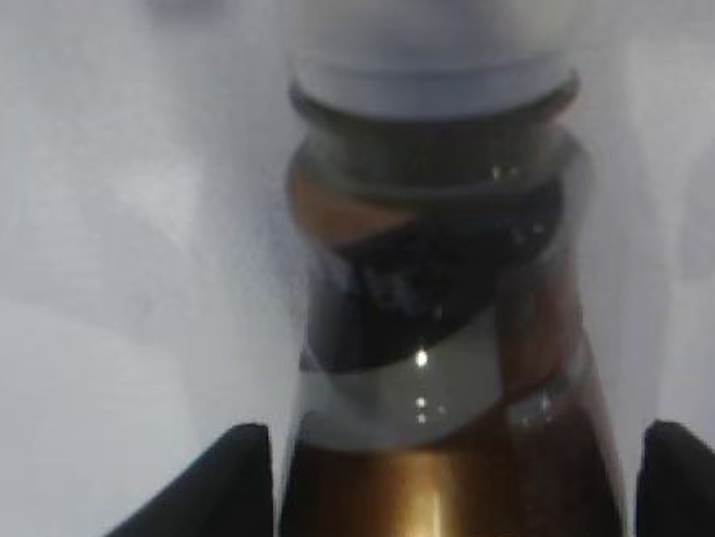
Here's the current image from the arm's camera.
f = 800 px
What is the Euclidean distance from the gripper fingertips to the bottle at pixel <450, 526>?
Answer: 0.017 m
